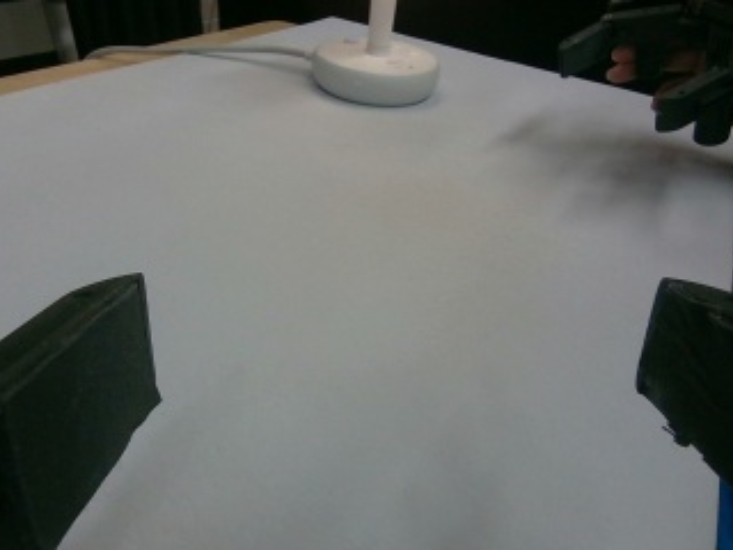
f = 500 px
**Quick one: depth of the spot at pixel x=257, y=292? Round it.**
around 23 cm

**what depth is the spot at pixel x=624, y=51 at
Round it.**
around 36 cm

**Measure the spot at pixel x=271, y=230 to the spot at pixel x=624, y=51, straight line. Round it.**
around 29 cm

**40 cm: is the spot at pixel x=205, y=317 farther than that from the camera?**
no

